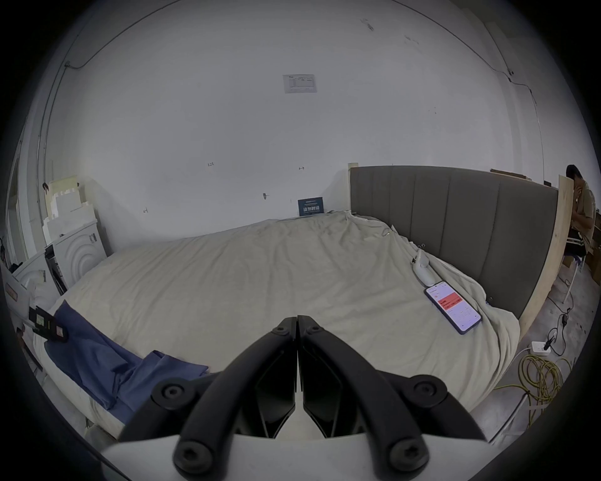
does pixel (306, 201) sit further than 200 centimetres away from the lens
Nope

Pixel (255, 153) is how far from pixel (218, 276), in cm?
Looks like 85.8 centimetres.

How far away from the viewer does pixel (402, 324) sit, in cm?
31.1 centimetres.

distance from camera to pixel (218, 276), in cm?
56.9 centimetres.

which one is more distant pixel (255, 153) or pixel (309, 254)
Pixel (255, 153) is the farther one.

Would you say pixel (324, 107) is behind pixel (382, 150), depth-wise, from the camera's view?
Nope

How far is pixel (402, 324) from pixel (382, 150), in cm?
About 130.3 centimetres apart.

